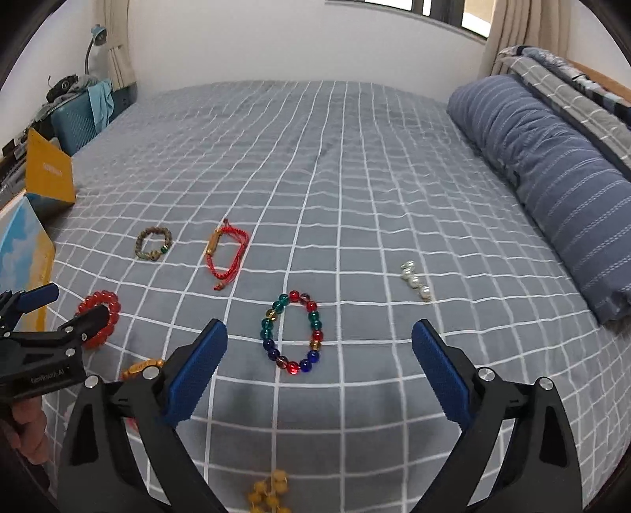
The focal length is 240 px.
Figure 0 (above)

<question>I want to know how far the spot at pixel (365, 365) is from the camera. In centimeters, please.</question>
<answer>around 18.2 cm</answer>
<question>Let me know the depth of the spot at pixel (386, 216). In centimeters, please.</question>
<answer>around 32.7 cm</answer>
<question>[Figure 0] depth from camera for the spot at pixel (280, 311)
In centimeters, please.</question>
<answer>around 20.9 cm</answer>
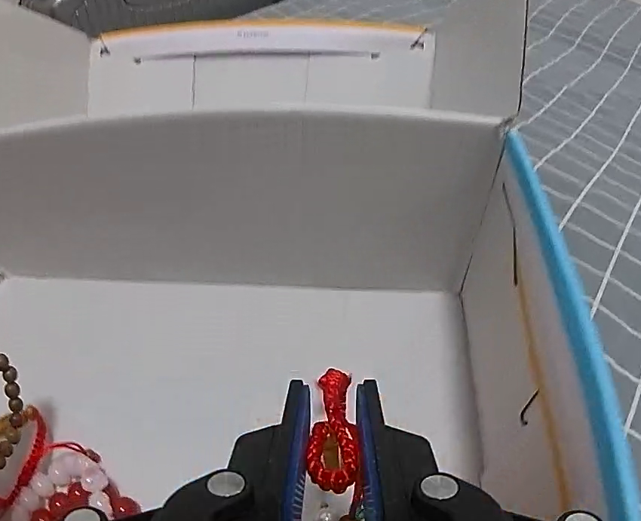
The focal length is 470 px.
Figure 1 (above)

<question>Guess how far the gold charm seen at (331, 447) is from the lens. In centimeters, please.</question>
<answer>around 10.7 cm</answer>
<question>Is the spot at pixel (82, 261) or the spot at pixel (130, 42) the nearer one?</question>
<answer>the spot at pixel (82, 261)</answer>
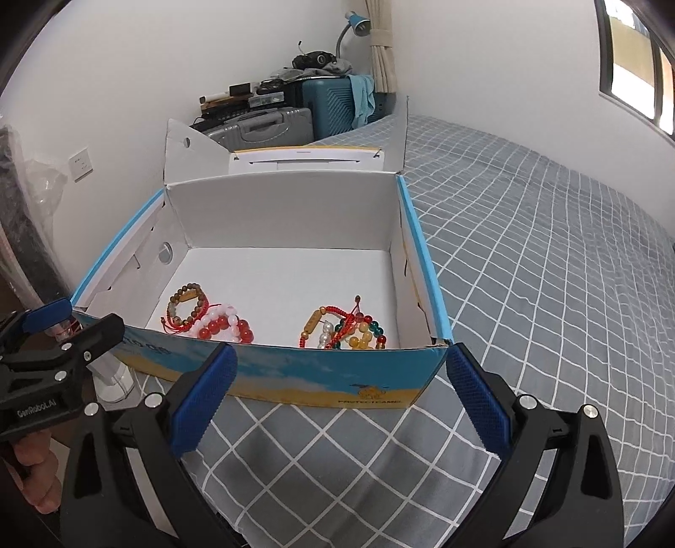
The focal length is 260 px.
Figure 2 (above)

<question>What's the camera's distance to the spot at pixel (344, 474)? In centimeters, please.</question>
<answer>around 16.8 cm</answer>
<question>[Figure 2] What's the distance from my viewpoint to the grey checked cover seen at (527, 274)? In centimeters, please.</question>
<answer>around 34.6 cm</answer>
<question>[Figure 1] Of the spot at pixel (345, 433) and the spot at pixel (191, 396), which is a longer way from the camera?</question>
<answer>the spot at pixel (191, 396)</answer>
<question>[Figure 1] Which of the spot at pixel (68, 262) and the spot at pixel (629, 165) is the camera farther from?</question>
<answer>the spot at pixel (629, 165)</answer>
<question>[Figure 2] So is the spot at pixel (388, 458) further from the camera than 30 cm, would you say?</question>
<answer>no</answer>
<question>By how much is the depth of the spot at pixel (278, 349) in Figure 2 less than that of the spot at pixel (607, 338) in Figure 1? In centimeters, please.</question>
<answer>11.6 cm</answer>
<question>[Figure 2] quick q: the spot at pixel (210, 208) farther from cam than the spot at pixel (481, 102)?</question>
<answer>no</answer>
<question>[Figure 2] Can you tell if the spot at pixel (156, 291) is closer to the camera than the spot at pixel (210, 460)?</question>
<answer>no</answer>
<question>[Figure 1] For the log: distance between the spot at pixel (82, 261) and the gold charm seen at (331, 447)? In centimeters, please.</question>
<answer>around 23.6 cm</answer>
